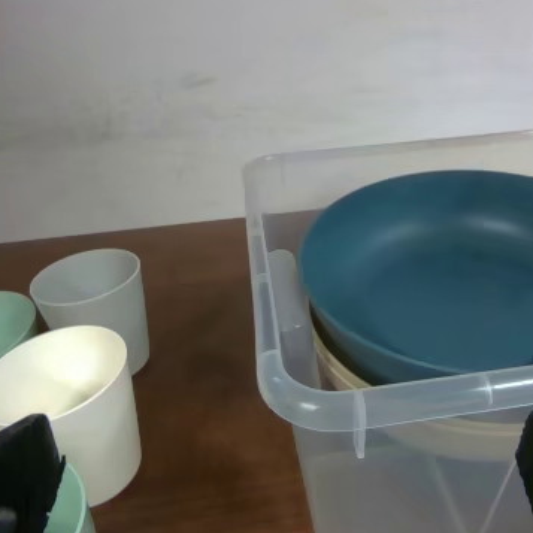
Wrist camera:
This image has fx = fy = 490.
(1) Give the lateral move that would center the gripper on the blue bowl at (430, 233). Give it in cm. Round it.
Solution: right 10
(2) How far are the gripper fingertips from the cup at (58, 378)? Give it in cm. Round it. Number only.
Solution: 25
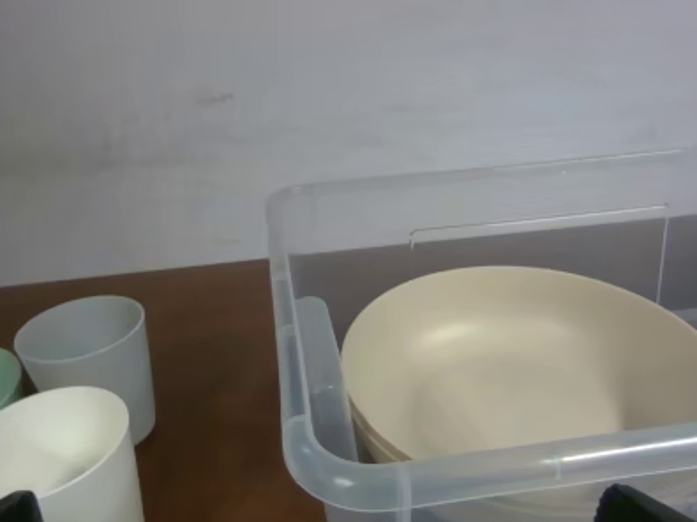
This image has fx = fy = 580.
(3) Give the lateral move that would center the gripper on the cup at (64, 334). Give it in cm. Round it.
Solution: left 17
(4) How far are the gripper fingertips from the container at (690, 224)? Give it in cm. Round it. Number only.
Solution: 43
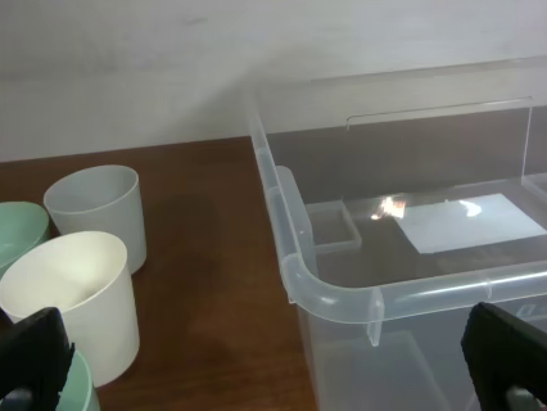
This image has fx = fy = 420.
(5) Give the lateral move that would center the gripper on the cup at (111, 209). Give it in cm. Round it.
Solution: left 13
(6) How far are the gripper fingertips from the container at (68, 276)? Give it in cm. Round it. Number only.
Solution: 25
